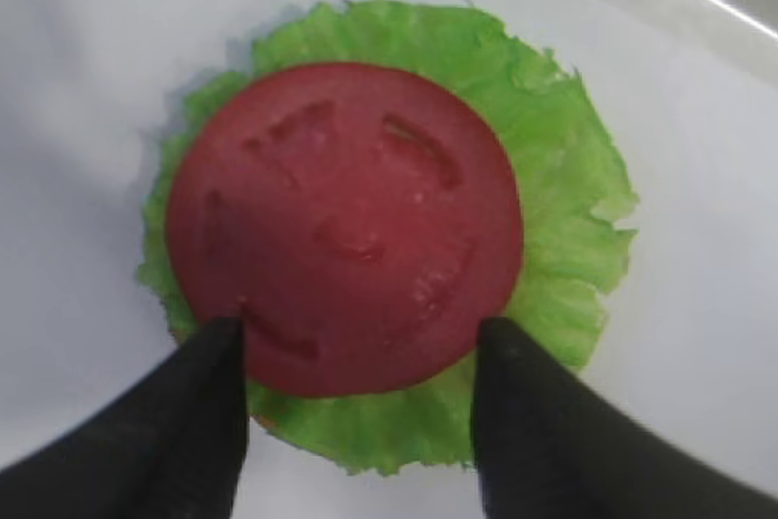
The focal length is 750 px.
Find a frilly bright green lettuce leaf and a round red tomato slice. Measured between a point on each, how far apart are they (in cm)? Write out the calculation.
Frilly bright green lettuce leaf: pixel (575, 186), depth ≈ 18.4 cm
Round red tomato slice: pixel (346, 213), depth ≈ 17.0 cm
Offset across the image ≈ 5.6 cm
Depth offset = 18.4 − 17.0 = 1.4 cm
Straight-line distance = √(offset across the image² + depth offset²) = √(5.6² + 1.4²) = 5.8 cm
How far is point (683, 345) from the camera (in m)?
0.21
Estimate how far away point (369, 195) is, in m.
0.17
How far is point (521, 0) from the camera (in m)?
0.20
